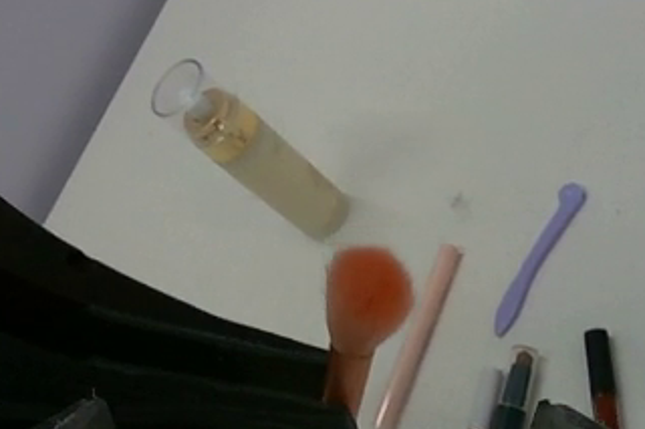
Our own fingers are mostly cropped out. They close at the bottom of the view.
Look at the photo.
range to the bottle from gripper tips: 37.4 centimeters
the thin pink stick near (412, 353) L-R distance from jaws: right 5.8 centimeters
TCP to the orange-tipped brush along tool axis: 3.8 centimeters
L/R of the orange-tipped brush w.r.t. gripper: right
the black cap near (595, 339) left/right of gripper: right
